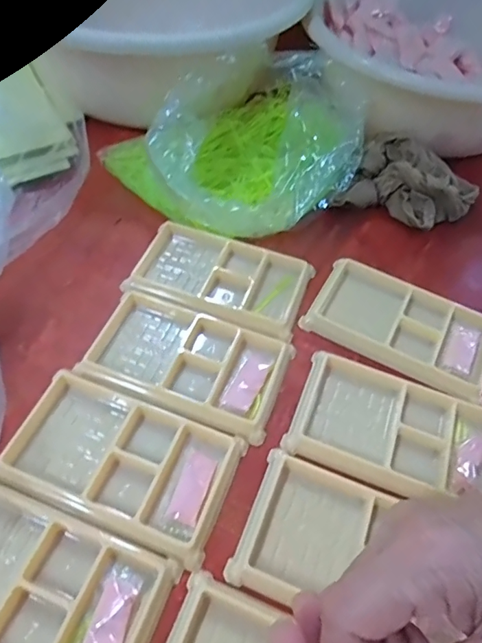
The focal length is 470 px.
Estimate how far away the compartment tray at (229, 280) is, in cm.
37.8
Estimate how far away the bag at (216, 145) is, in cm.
42.5
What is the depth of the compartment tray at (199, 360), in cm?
33.2
